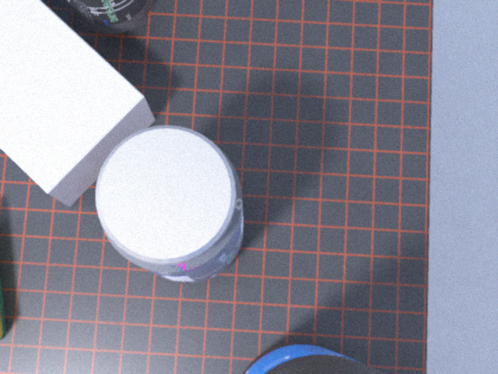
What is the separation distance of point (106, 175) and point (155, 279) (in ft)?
0.472

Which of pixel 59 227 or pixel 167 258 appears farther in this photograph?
pixel 59 227

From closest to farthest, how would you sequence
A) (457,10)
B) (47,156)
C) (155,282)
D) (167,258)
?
(167,258) < (47,156) < (155,282) < (457,10)

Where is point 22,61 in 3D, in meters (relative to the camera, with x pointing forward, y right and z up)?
(0.425, -0.126, 0.070)

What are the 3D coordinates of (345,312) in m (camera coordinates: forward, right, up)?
(0.454, 0.057, -0.074)

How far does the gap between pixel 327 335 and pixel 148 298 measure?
10.8cm

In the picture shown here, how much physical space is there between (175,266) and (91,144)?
0.112 metres

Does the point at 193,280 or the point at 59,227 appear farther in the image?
the point at 59,227

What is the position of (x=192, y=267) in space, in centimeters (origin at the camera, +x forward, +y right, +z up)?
(33.9, -2.5, -3.6)

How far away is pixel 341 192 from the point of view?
0.466m

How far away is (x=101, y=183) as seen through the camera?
0.326 meters

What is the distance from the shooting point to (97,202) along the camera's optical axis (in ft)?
1.068

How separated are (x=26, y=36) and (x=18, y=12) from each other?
1.5 cm

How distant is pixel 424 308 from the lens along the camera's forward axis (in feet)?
1.491

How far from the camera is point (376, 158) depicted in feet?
1.541

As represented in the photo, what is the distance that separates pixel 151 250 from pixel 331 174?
0.579ft

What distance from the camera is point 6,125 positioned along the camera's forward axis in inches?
16.47

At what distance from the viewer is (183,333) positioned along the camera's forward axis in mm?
452

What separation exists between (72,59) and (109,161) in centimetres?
12.0

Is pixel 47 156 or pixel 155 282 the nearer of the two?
pixel 47 156

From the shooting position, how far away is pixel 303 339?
45.1 cm

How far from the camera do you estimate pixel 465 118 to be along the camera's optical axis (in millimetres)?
1152

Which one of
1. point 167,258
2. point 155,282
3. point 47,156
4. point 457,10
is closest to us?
point 167,258
